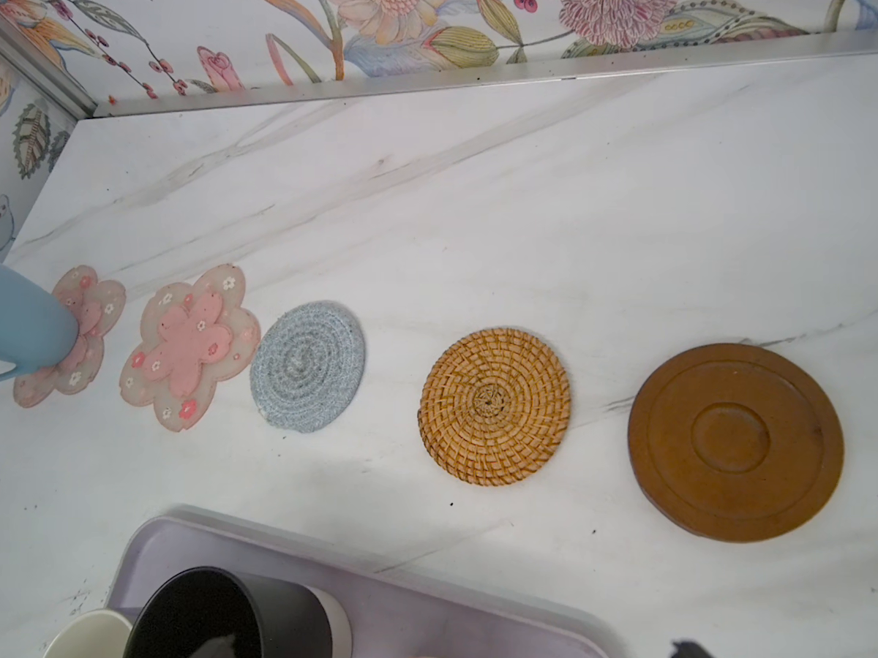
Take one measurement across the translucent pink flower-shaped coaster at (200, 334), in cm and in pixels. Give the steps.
Real size ≈ 14.8 cm
Edge pixels: (133, 404), (245, 282)
Apparent size = √((245 − 133)² + (404 − 282)²) = 166 px
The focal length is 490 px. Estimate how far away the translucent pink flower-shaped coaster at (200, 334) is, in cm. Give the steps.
Depth = focal length × real size / apparent size = 490 × 14.8 / 166 = 43.7 cm
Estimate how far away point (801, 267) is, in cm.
30.8
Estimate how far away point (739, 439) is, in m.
0.283
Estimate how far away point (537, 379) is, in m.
0.334
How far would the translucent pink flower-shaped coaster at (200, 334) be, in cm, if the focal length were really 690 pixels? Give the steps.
Depth = focal length × real size / apparent size = 690 × 14.8 / 166 = 61.5 cm
